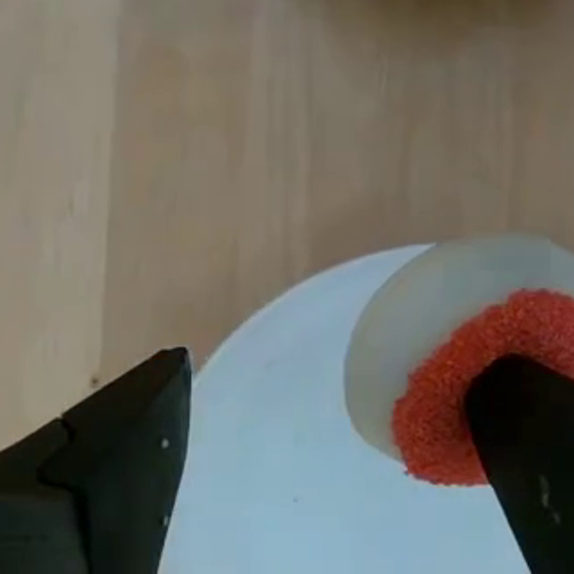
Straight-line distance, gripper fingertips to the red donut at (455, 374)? It measures 0.024 meters.
